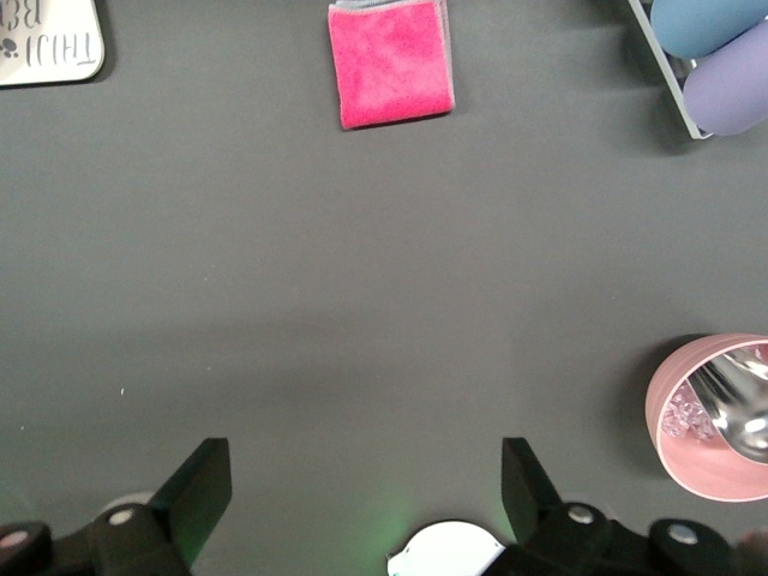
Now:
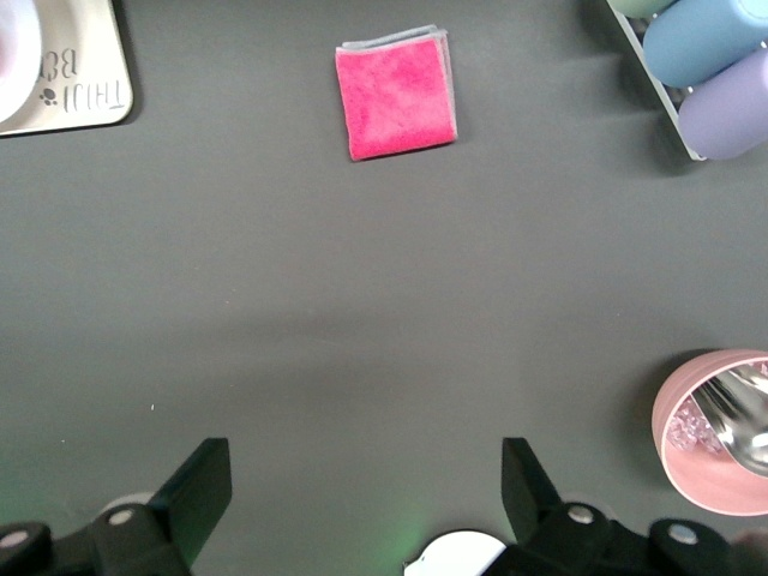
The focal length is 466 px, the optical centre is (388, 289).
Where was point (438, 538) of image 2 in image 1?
[424, 528]
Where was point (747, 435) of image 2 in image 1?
[740, 420]
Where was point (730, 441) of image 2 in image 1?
[724, 426]
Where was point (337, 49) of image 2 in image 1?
[330, 7]
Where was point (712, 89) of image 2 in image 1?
[718, 61]
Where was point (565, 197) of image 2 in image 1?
[564, 174]
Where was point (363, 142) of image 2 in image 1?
[355, 109]
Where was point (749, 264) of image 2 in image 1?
[745, 247]
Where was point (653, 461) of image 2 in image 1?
[646, 449]
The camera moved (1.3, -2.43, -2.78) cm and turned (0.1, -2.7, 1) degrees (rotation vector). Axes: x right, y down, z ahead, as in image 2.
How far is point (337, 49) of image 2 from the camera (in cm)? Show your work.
Match in image 1: (330, 7)
Lens distortion: small
Without the rotation = (330, 7) rotated by (-0.1, 2.7, -1) degrees = (347, 10)
Disparity in y = 10 - 49 = -39 px
Pixels from centre = 10 - 289 = -279 px
Depth = (focal length * move down - pixels from centre * move ahead) / disparity = (466 * (-2.43) - (-279) * (-2.78)) / (-39) = (-1132.38 - 775.62) / (-39) = -1908 / (-39) = 48.9 cm
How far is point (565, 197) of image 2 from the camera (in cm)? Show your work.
Match in image 1: (564, 174)
Lens distortion: small
Without the rotation = (564, 174) rotated by (-0.1, 2.7, -1) degrees = (587, 169)
Disparity in y = 169 - 197 = -28 px
Pixels from centre = 169 - 289 = -120 px
Depth = (focal length * move down - pixels from centre * move ahead) / disparity = (466 * (-2.43) - (-120) * (-2.78)) / (-28) = (-1132.38 - 333.6) / (-28) = -1465.98 / (-28) = 52.4 cm
